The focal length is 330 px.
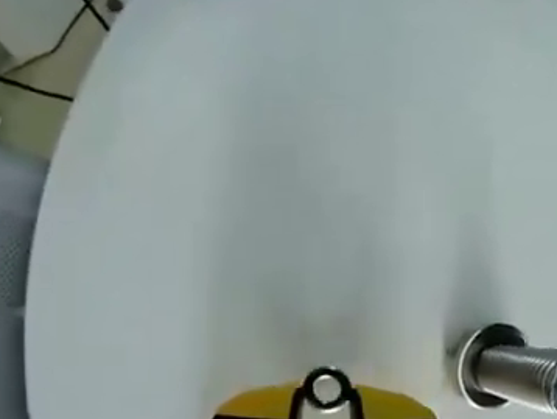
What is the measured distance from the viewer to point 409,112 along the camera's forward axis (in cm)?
15.7

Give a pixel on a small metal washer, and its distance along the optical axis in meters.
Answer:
(324, 391), 0.118 meters

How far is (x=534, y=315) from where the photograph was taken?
11.4 cm

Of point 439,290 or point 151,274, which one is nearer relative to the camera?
point 439,290

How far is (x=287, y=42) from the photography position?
186 millimetres

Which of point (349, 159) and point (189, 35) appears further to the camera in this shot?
point (189, 35)

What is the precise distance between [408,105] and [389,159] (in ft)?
0.120

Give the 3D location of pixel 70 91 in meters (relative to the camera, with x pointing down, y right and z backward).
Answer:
(-0.581, -0.988, -1.270)

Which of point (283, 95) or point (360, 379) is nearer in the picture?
point (360, 379)

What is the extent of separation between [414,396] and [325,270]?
67mm

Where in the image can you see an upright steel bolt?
(528,374)

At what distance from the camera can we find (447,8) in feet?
0.607

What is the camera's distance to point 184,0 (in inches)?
8.81

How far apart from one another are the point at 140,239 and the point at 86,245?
38mm

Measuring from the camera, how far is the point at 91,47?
136.5 centimetres

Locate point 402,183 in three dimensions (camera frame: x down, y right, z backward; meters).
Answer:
(-0.013, 0.057, -0.145)

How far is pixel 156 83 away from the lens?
0.629ft

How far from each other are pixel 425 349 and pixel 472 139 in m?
0.108

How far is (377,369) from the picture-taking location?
12.0 cm
